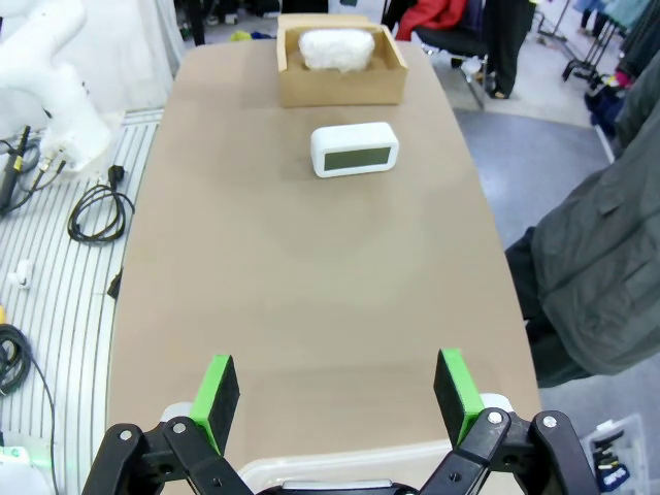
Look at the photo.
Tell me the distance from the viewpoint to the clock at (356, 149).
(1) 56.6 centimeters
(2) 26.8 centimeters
(1)
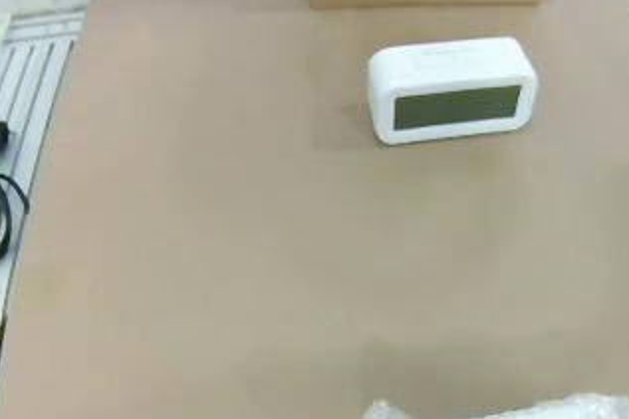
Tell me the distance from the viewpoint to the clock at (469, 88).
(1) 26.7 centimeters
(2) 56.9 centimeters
(2)
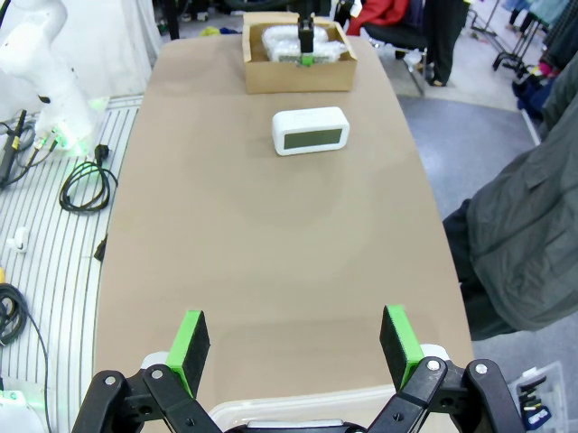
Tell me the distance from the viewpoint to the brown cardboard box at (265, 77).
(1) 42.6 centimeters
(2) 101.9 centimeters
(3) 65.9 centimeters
(3)
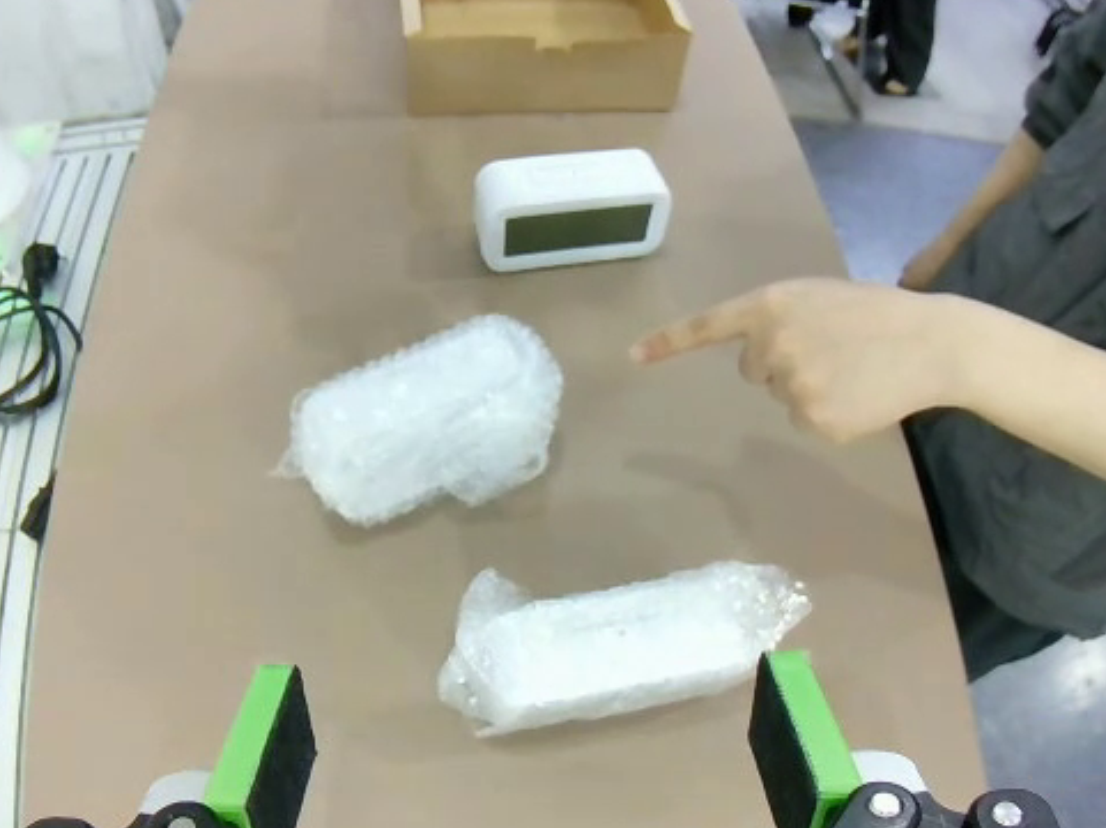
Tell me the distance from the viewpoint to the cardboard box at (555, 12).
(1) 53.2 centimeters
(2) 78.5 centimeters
(2)
